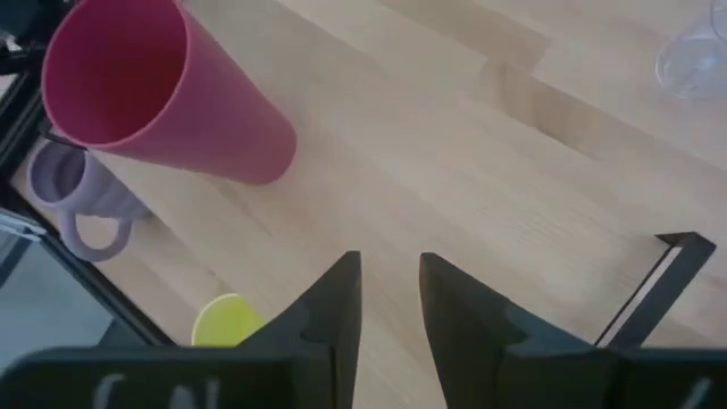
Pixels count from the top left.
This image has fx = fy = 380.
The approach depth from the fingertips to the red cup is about 117 millimeters.
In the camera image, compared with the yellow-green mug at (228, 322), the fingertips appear higher.
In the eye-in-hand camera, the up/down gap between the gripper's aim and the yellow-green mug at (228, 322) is 173 millimeters down.
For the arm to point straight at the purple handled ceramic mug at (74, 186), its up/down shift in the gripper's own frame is 65 millimeters down.
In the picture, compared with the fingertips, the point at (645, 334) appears lower.
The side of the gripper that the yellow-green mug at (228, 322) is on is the left.
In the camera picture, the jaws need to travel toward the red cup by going up.
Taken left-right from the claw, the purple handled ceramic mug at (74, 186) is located 314 millimeters to the left.
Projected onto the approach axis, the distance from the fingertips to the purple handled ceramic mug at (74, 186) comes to 280 millimeters.
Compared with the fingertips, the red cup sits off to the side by 125 millimeters to the left.
